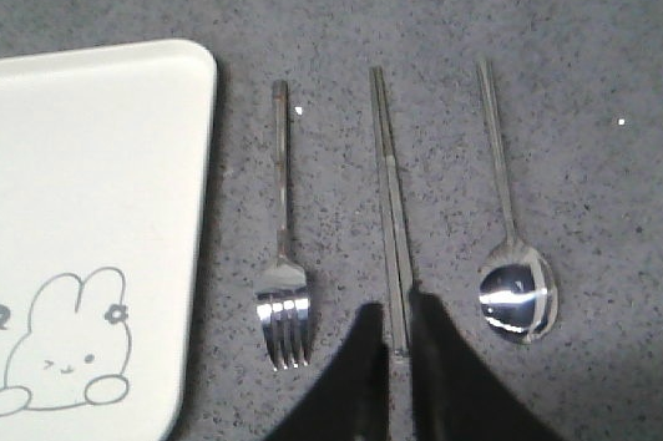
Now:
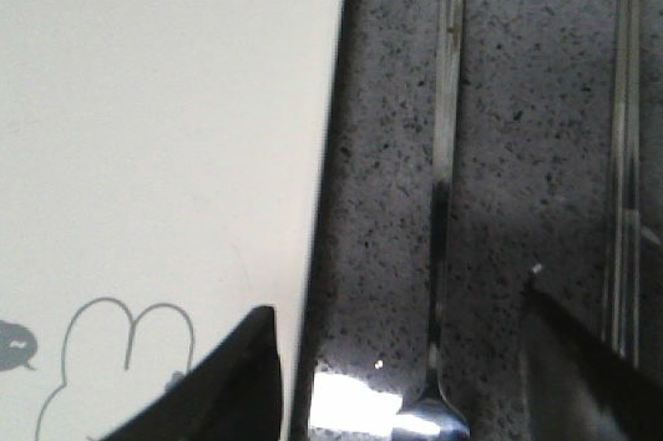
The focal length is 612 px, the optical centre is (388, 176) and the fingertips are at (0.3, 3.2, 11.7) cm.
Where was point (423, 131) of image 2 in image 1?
[269, 148]
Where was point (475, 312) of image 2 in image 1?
[309, 229]
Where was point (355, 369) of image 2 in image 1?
[235, 277]
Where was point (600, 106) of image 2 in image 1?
[367, 118]
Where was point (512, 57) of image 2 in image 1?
[317, 106]
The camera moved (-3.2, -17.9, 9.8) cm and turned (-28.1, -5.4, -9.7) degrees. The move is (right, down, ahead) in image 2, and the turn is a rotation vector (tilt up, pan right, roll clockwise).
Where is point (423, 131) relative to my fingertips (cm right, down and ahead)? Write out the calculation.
In image 1: (269, 148)
Lens distortion: small
With the camera's turn undone = (269, 148) rotated by (28.1, 5.4, 9.7) degrees = (350, -203)
Disparity in y = -203 - 131 = -334 px
Pixels from centre = -203 - 176 = -379 px
Depth = (focal length · move down - pixels from centre · move ahead) / disparity = (612 · (-17.9) - (-379) · 9.8) / (-334) = (-10954.8 - (-3714.2)) / (-334) = -7240.6 / (-334) = 21.7 cm
Right of the camera = (x - centre x) · depth / focal length = (423 - 388) · 21.7 / 612 = 1.2 cm
Down from the camera = (y - centre y) · depth / focal length = (131 - 176) · 21.7 / 612 = -1.6 cm
Offset = (right, down, depth) - fingertips = (1.2, -1.6, 21.7) - (0.3, 3.2, 11.7) = (0.9, -4.8, 10.0) cm
Would closing now pinch that exact spot? no
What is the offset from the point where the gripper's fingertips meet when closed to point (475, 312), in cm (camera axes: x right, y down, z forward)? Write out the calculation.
In image 1: (309, 229)
Lens distortion: small
With the camera's turn undone = (309, 229) rotated by (28.1, 5.4, 9.7) degrees = (383, -94)
Disparity in y = -94 - 312 = -406 px
Pixels from centre = -94 - 176 = -270 px
Depth = (focal length · move down - pixels from centre · move ahead) / disparity = (612 · (-17.9) - (-270) · 9.8) / (-406) = (-10954.8 - (-2646)) / (-406) = -8308.8 / (-406) = 20.5 cm
Right of the camera = (x - centre x) · depth / focal length = (475 - 388) · 20.5 / 612 = 2.9 cm
Down from the camera = (y - centre y) · depth / focal length = (312 - 176) · 20.5 / 612 = 4.6 cm
Offset = (right, down, depth) - fingertips = (2.9, 4.6, 20.5) - (0.3, 3.2, 11.7) = (2.6, 1.4, 8.8) cm
Would closing now pinch that exact spot? no
